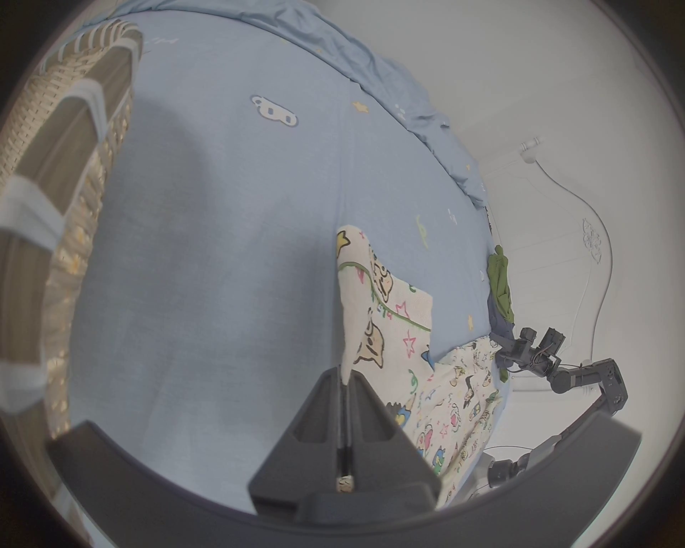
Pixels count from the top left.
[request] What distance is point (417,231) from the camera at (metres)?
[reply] 0.247 metres
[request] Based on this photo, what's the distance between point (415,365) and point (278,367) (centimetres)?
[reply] 13.0 centimetres
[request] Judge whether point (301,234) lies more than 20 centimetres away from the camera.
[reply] no
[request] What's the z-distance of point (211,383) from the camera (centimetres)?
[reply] 7.4 centimetres
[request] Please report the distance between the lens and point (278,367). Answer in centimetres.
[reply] 9.8 centimetres
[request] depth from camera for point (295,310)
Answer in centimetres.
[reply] 11.3 centimetres
